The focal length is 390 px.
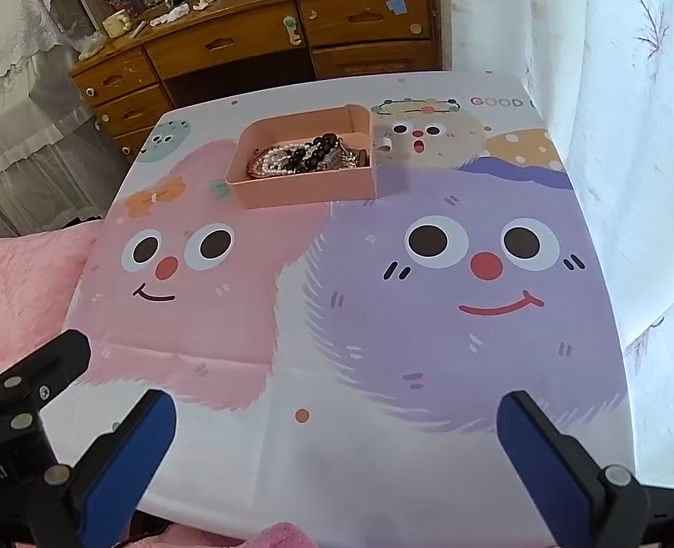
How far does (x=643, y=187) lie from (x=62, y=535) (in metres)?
0.38

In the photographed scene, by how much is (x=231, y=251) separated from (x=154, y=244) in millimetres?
125

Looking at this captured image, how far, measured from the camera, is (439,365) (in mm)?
319

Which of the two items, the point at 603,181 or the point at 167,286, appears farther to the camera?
the point at 167,286

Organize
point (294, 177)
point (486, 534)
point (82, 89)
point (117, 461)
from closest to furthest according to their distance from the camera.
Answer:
point (117, 461)
point (486, 534)
point (294, 177)
point (82, 89)

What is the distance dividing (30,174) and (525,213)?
177.4cm

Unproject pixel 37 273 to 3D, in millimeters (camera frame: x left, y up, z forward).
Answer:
(694, 5, 687)

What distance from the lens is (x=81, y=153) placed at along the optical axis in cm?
117.6

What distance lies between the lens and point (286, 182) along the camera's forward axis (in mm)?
418

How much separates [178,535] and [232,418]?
5.39 inches

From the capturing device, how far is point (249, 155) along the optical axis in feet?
1.62

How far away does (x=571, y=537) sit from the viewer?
5.9 centimetres

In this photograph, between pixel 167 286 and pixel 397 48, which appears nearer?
pixel 167 286

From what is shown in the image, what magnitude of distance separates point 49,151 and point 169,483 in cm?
142.7

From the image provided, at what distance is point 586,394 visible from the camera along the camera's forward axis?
0.898 feet

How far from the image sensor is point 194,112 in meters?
0.63

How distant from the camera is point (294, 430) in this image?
0.31 m

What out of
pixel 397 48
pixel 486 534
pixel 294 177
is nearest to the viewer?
pixel 486 534

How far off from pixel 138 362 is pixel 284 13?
2.967ft

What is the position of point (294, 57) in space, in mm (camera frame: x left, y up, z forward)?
(123, 628, 978)

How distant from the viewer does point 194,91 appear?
1157 millimetres

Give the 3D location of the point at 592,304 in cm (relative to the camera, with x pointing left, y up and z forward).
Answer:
(-25.0, -2.9, 31.5)

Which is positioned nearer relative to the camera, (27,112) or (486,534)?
(486,534)
